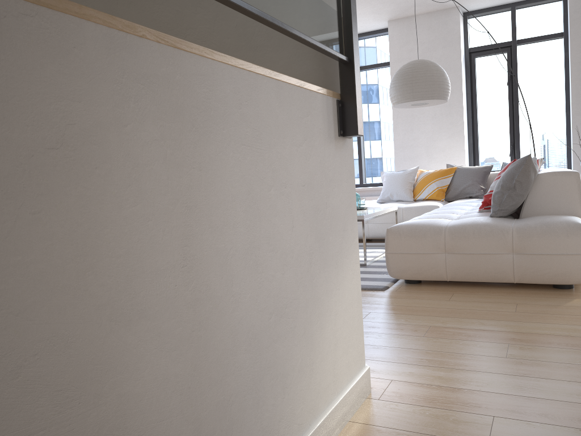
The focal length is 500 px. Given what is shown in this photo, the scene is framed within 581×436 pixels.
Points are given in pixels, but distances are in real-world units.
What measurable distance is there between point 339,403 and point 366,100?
702 cm

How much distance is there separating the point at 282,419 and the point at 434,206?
4.56 m

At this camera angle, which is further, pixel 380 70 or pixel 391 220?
pixel 380 70

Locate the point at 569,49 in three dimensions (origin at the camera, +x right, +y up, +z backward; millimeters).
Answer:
(3591, 2167, -6480)

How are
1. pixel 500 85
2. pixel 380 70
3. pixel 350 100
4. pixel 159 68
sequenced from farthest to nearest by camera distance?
1. pixel 380 70
2. pixel 500 85
3. pixel 350 100
4. pixel 159 68

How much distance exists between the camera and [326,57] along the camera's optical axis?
1.71m

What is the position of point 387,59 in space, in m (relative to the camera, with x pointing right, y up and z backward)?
(1.51, 2.46, -7.82)

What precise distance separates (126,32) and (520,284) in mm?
3176

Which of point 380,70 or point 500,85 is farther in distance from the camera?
point 380,70

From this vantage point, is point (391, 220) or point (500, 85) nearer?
point (391, 220)

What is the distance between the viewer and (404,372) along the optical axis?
1.98 meters

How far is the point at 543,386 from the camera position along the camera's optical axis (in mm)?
1774

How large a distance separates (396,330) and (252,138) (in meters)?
1.67

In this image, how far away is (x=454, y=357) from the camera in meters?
2.10

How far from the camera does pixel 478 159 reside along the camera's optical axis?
733 cm

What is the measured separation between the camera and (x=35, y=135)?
66 cm

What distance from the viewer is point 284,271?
1277 mm

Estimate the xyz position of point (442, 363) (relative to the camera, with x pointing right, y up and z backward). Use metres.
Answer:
(0.62, -0.59, -2.05)

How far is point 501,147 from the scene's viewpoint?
7.22 meters

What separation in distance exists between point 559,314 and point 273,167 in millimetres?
2084

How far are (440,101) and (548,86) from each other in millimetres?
2891

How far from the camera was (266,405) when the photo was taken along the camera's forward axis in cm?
118

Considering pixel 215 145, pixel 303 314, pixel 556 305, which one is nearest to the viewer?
pixel 215 145
